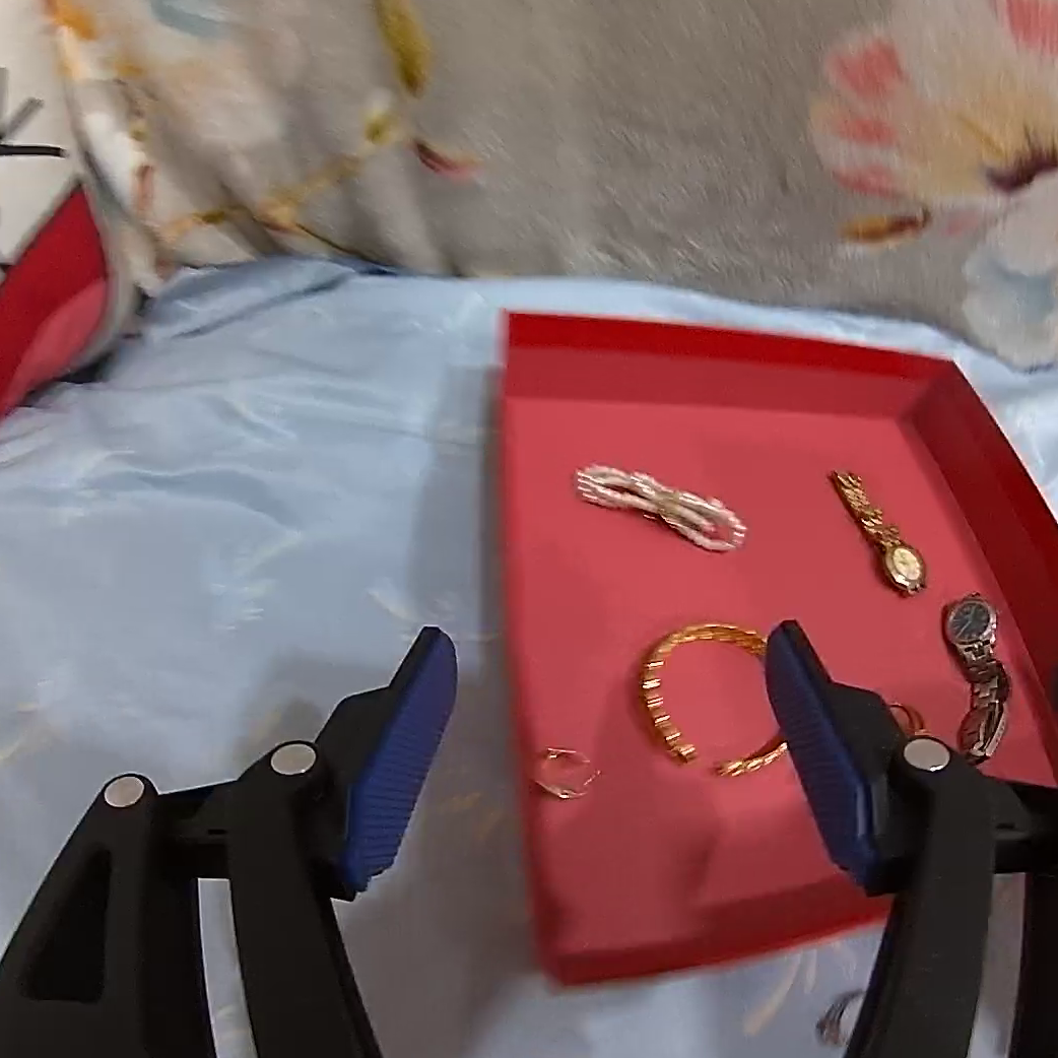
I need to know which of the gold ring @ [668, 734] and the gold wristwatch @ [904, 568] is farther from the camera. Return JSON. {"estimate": "gold wristwatch"}
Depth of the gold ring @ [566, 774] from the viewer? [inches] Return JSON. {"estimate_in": 7.0}
